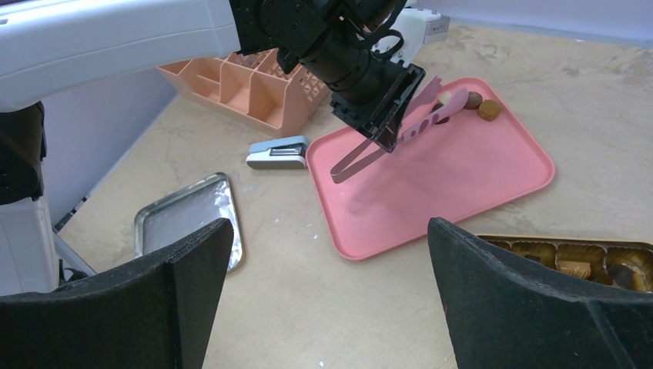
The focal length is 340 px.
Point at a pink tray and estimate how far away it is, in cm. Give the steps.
Position in the image: (474, 163)
Endpoints: (322, 205), (525, 128)
Span in the image = √((525 - 322)² + (205 - 128)²) = 217 px
True span ≈ 30.8 cm
Distance = focal length · true span / span in the image = 340 · 30.8 / 217 = 48.3 cm
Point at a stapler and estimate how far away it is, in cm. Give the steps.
Position in the image: (275, 154)
Endpoints: (277, 139), (277, 168)
Span in the image = 168 - 139 = 29 px
True span ≈ 4.9 cm
Distance = focal length · true span / span in the image = 340 · 4.9 / 29 = 57.4 cm
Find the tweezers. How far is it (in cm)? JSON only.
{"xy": [343, 169], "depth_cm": 46.3}
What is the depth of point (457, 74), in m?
0.551
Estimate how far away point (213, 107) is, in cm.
65.9
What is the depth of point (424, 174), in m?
0.481
